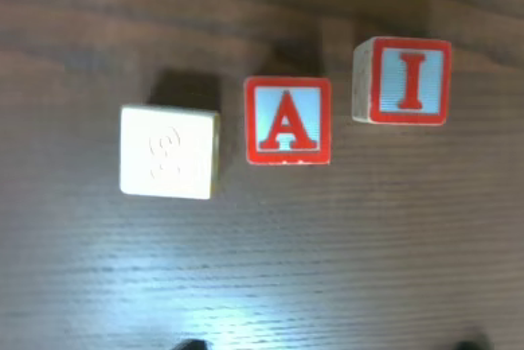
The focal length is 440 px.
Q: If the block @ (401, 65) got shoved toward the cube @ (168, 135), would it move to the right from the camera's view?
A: no
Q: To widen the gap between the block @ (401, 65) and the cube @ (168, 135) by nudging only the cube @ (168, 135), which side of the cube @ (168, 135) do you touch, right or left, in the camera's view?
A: right
